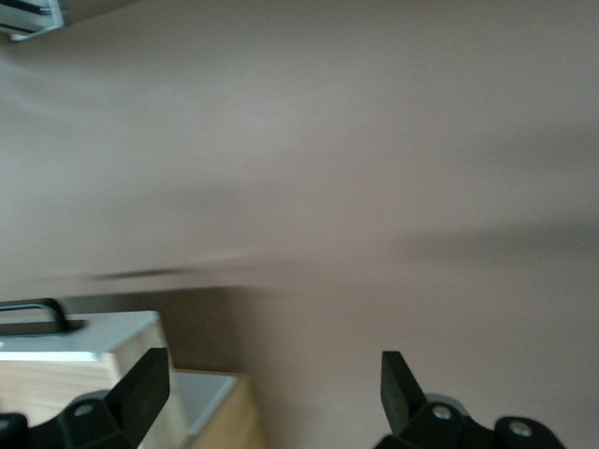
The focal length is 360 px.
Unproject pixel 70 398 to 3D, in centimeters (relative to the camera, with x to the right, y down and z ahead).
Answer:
(-26.8, 20.0, 41.5)

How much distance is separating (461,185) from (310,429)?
0.37 metres

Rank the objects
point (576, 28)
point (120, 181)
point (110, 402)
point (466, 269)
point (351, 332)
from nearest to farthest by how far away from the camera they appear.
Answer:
1. point (110, 402)
2. point (576, 28)
3. point (466, 269)
4. point (351, 332)
5. point (120, 181)

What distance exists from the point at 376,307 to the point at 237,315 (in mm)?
181

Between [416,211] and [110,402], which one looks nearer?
[110,402]

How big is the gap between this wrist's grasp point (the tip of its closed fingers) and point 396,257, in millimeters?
252

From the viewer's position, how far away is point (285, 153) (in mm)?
392

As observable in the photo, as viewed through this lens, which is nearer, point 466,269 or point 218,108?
point 466,269

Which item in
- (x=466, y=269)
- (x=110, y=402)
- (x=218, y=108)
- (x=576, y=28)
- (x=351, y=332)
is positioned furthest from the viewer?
(x=351, y=332)

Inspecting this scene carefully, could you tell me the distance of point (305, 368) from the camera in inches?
18.16

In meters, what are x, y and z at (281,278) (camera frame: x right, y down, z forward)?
(-0.025, 0.063, 0.436)

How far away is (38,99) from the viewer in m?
0.47

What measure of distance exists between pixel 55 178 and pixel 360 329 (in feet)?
1.51

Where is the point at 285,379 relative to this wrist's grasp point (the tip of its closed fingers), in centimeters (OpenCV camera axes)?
(-1.0, 14.2, 31.1)

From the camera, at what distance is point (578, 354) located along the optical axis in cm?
35.9

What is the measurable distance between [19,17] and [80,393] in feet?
1.44

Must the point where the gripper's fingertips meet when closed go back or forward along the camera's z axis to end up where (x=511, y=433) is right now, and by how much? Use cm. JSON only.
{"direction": "back", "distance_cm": 7.0}

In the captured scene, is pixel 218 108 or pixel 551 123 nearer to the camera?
pixel 551 123

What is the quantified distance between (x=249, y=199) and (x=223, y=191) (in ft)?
0.11

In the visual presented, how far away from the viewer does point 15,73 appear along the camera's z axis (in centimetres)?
47.5

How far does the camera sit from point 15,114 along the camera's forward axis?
19.46 inches

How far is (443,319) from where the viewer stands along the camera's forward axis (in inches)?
15.38

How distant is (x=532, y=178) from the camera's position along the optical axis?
12.98 inches

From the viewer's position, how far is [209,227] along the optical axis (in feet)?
1.47

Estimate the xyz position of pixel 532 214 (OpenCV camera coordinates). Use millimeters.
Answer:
(216, -11, 338)

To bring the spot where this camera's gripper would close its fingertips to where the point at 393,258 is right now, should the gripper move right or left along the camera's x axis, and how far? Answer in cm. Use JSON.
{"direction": "right", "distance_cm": 10.9}

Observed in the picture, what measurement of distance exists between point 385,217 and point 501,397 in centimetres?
23.8
